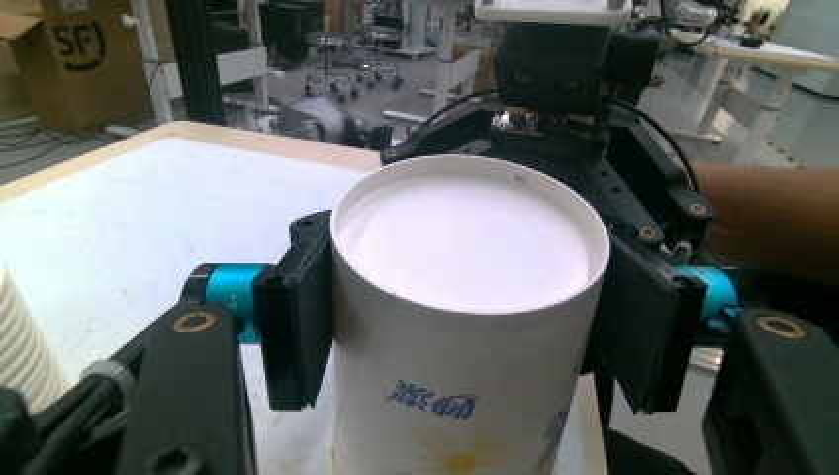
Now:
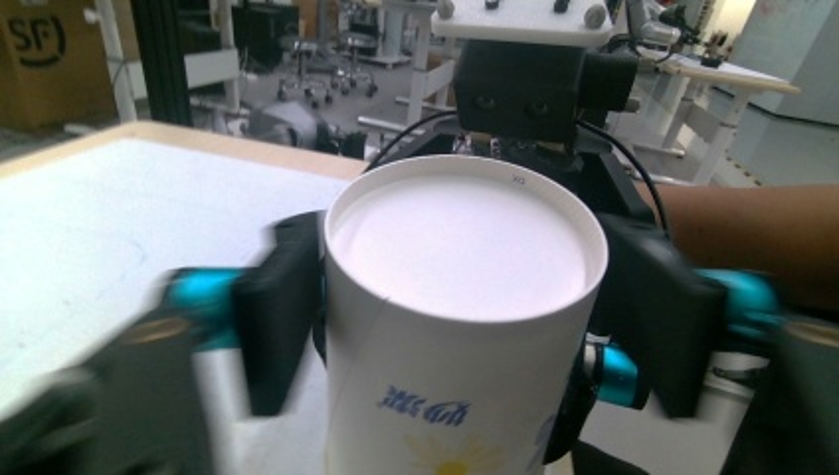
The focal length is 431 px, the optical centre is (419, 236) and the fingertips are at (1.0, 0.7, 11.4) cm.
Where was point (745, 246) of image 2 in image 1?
[782, 224]
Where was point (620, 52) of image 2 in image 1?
[646, 31]
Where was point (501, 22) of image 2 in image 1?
[535, 6]
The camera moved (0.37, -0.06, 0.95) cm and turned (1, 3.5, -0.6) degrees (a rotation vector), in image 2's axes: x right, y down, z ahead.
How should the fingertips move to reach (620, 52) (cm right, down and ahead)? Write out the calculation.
Same point in image 1: (646, 31)
Lens distortion: small
With the camera's turn undone = (646, 31) rotated by (-1, -3.5, 0.6) degrees = (614, 48)
Disparity in x = 614 − 620 = -6 px, too small to triangulate
Estimated depth ≈ 14.6 cm
Right of the camera = (x − centre x) × depth ÷ focal length = (620 − 419) × 14.6 ÷ 431 = 6.8 cm
Down from the camera = (y − centre y) × depth ÷ focal length = (52 − 236) × 14.6 ÷ 431 = -6.2 cm
From the fingertips = (right, down, depth) − fingertips = (6.8, -6.2, 14.6) − (1.0, 0.7, 11.4) = (5.8, -6.9, 3.2) cm
Is that point where the fingertips would close? no
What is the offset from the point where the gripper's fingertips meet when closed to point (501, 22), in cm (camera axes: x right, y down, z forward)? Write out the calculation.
Same point in image 1: (535, 6)
Lens distortion: small
With the camera's turn undone = (535, 6) rotated by (-1, -3.5, 0.6) degrees = (509, 20)
Disparity in x = 509 − 501 = 8 px, too small to triangulate
Estimated depth ≈ 13.4 cm
Right of the camera = (x − centre x) × depth ÷ focal length = (501 − 419) × 13.4 ÷ 431 = 2.5 cm
Down from the camera = (y − centre y) × depth ÷ focal length = (22 − 236) × 13.4 ÷ 431 = -6.7 cm
From the fingertips = (right, down, depth) − fingertips = (2.5, -6.7, 13.4) − (1.0, 0.7, 11.4) = (1.5, -7.4, 2.0) cm
Is that point where the fingertips would close? no
